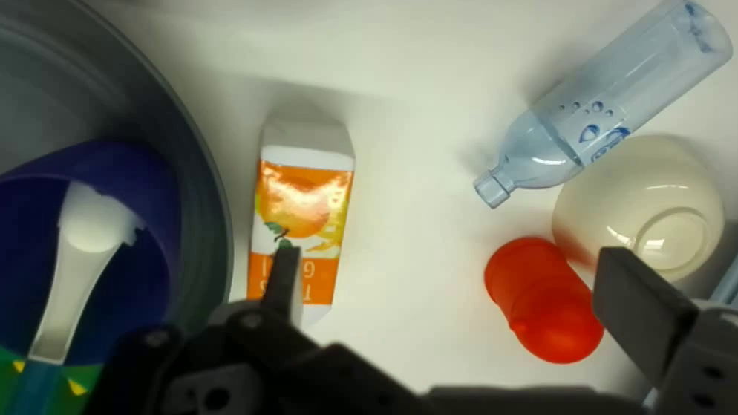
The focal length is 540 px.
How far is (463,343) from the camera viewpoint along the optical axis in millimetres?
329

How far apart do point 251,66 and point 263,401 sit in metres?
0.171

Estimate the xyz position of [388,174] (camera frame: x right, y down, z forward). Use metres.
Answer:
(0.010, -0.017, 0.276)

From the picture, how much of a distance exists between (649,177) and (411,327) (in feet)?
0.483

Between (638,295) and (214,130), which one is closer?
(638,295)

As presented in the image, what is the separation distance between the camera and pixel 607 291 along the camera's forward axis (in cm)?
15.6

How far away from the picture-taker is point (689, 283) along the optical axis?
323mm

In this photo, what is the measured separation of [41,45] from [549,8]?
0.732ft

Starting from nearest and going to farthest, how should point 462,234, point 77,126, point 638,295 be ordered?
point 638,295
point 77,126
point 462,234

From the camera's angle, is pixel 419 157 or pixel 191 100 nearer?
pixel 191 100

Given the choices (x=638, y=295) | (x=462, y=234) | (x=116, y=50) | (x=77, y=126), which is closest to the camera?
(x=638, y=295)

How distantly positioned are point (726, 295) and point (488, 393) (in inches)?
10.26

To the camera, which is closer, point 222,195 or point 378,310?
point 222,195

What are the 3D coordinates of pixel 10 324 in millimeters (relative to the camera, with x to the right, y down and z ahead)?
(-133, 44, 197)

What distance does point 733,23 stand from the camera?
26.0 centimetres

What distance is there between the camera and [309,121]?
259 mm

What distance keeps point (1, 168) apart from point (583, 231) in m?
0.286

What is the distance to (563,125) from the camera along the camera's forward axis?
9.40 inches

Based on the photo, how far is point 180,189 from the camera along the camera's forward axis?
0.825ft

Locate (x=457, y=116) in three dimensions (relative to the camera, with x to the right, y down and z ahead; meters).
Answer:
(0.043, -0.044, 0.266)

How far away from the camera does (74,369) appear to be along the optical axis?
205 millimetres

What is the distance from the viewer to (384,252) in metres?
0.296

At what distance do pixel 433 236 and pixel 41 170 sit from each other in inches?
7.39
